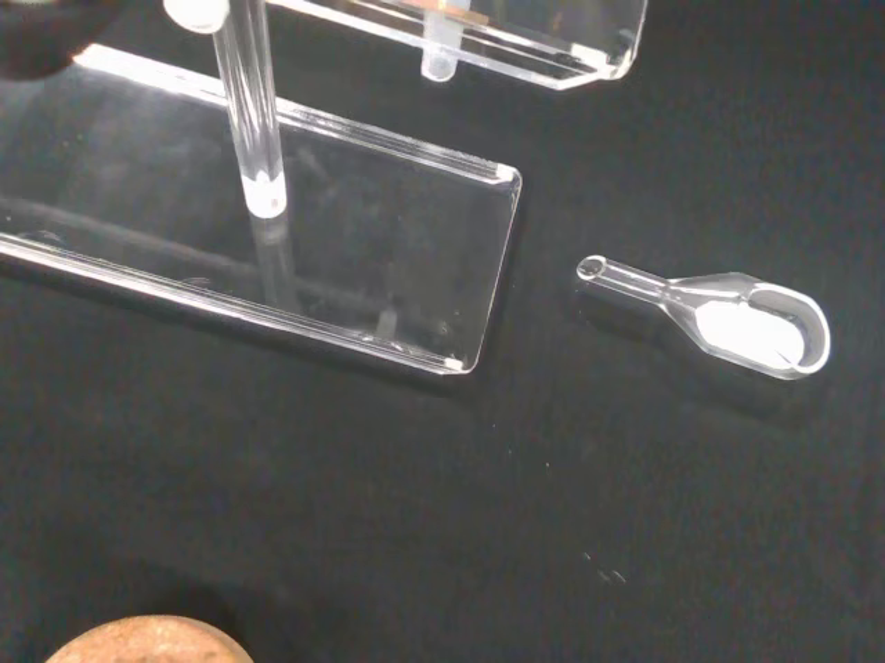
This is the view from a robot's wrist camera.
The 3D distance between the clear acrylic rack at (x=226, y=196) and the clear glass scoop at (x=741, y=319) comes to 0.22 m.
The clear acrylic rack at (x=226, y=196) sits 0.34 m from the camera.
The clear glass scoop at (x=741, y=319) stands 0.02 m high.
